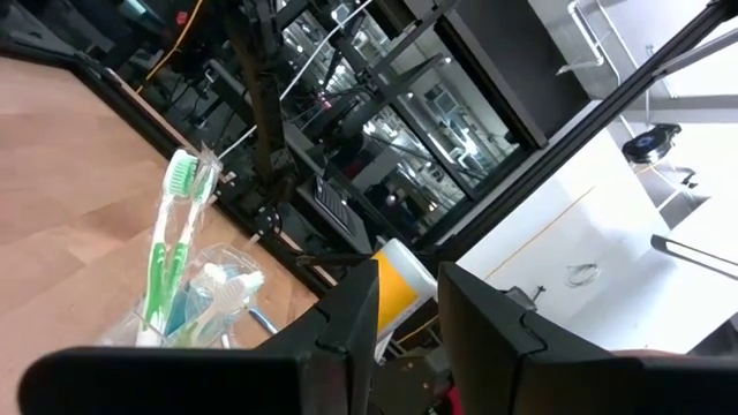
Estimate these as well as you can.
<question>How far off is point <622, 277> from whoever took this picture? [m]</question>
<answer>around 3.29 m</answer>
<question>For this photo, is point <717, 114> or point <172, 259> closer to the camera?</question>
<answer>point <172, 259></answer>
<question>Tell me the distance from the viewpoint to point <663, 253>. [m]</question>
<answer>around 3.09 m</answer>
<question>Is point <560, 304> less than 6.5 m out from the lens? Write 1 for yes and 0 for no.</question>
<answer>1</answer>
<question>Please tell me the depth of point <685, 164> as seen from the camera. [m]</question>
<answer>around 3.09 m</answer>
